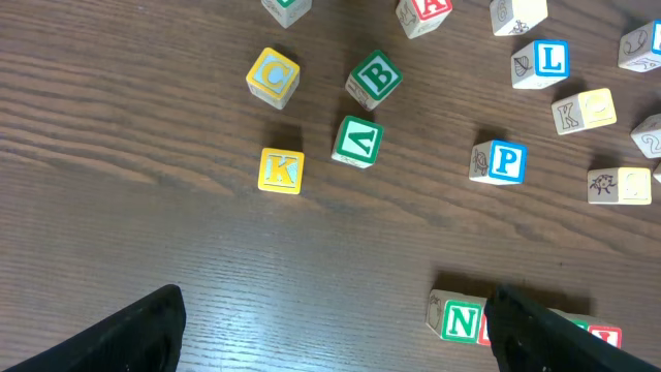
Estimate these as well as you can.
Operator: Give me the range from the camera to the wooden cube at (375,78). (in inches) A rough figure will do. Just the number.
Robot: 10
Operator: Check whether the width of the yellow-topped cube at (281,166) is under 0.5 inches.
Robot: Nope.
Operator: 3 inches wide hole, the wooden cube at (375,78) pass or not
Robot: Yep.
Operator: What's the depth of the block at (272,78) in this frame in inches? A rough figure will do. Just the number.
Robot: 10
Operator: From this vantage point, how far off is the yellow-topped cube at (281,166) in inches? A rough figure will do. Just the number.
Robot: 9
